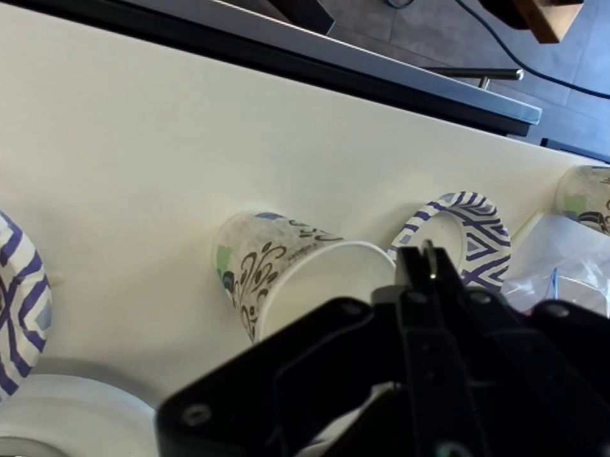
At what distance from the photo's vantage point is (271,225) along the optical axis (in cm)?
28.5

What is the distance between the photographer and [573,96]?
178.7 cm

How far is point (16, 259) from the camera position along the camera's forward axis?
0.769 feet

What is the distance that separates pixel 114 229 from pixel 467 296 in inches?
9.04

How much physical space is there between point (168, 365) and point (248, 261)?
0.408 ft

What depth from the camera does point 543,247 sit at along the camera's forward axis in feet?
1.660

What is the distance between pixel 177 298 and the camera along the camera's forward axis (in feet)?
1.054

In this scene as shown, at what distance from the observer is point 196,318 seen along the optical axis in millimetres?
332

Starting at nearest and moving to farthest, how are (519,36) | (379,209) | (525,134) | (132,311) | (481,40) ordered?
(132,311) → (379,209) → (525,134) → (481,40) → (519,36)

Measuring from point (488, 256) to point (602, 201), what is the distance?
135 millimetres

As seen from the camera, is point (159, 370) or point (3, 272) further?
point (159, 370)

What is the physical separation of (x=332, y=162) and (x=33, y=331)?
0.212 meters

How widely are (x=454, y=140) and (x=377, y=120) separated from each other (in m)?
0.086

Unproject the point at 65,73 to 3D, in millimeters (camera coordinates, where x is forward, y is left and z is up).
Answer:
(256, 126, 82)

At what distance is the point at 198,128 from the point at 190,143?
0.035 ft

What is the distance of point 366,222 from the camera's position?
0.378 metres

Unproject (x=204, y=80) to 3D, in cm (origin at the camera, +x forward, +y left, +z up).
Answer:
(28.6, 6.0, 8.9)

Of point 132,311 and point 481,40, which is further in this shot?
point 481,40

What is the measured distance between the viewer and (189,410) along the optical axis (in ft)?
0.284

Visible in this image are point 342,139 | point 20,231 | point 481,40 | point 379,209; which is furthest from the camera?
point 481,40

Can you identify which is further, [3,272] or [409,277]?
[3,272]

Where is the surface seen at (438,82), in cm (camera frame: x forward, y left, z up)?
(43.1, -12.5, 13.7)

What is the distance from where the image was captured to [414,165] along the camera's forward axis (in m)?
0.382
